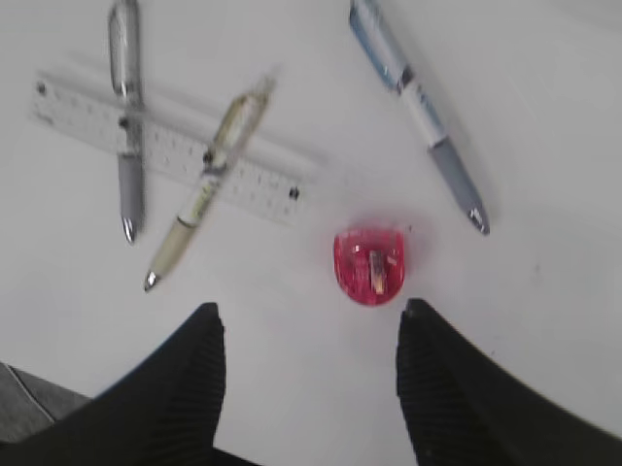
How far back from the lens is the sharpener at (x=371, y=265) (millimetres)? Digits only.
249
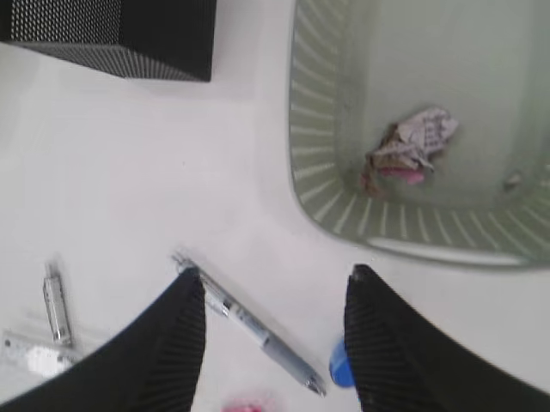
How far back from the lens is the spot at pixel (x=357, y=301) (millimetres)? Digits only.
103
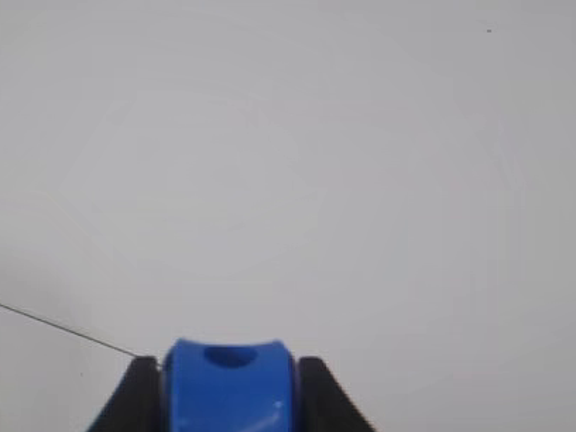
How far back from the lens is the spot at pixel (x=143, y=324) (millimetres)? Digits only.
348
